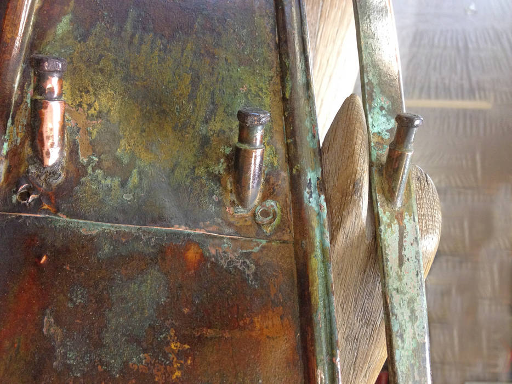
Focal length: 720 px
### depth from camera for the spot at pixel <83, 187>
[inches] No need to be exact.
11

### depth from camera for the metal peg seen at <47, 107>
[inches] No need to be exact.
10

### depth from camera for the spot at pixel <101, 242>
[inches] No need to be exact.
11

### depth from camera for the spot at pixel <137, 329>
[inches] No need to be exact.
10

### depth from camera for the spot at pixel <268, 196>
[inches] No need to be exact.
11

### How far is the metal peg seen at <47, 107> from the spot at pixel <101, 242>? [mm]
53

